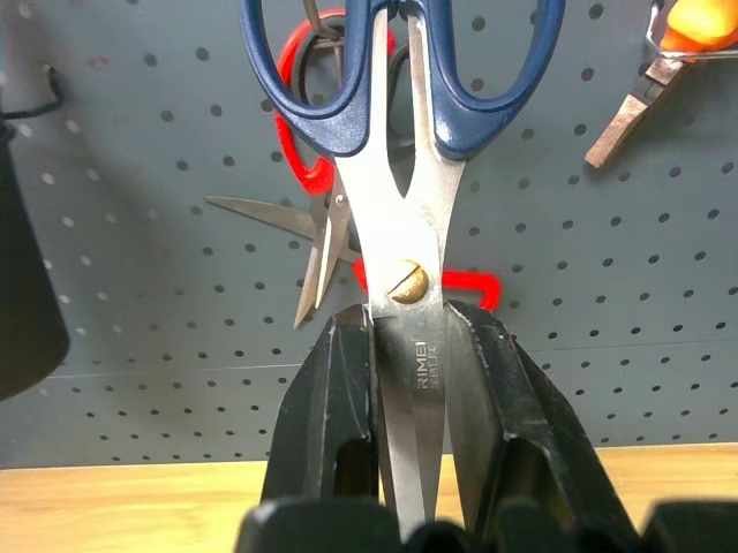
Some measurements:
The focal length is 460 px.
The point at (492, 385) and the point at (279, 537): which of them is farther from the lens? Tell me briefly.
The point at (492, 385) lies farther out.

distance the point at (279, 537) and the point at (492, 385)
Tell me briefly.
That's roughly 3.8 centimeters.

is the point at (531, 421) further away than 20 centimeters from cam
(yes/no)
No

How far is the point at (444, 351) from me, looking through this camera? Tell me briefly.
Its depth is about 10.1 centimeters.

